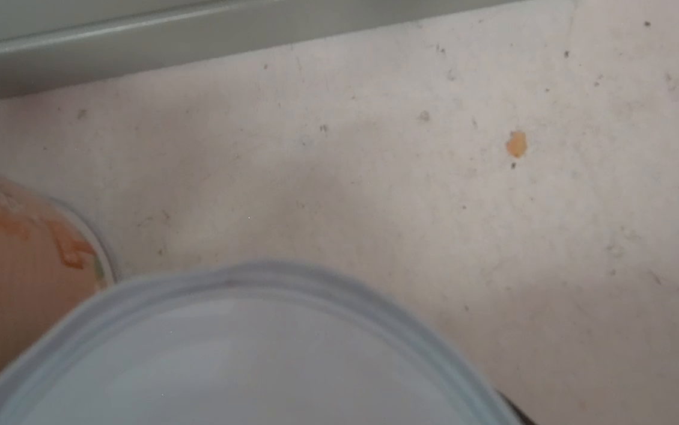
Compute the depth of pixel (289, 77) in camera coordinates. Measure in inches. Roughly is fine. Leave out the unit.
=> 5
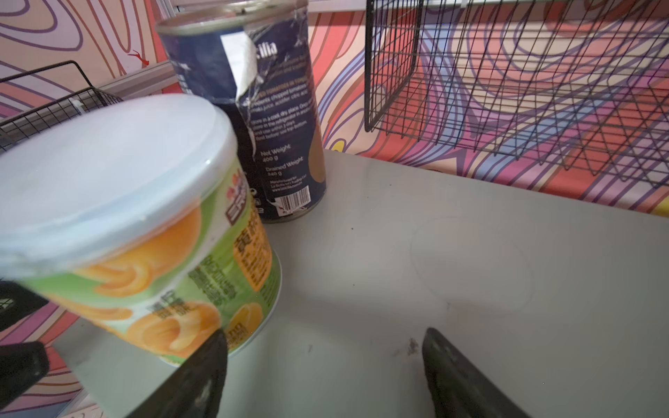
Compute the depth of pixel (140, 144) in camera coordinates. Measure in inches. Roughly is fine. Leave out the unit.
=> 3
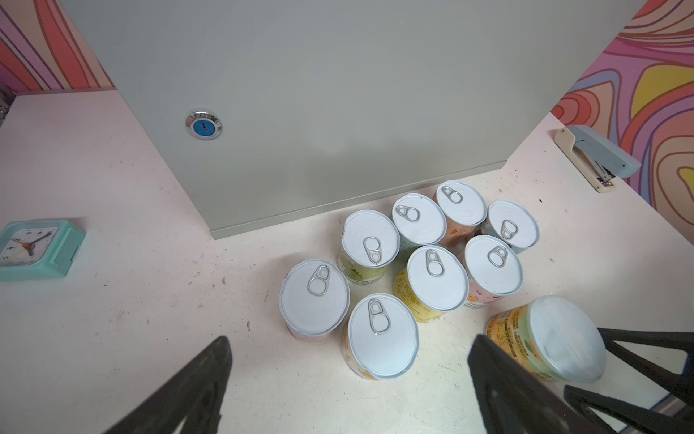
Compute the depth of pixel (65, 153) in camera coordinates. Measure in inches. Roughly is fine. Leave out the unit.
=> 15
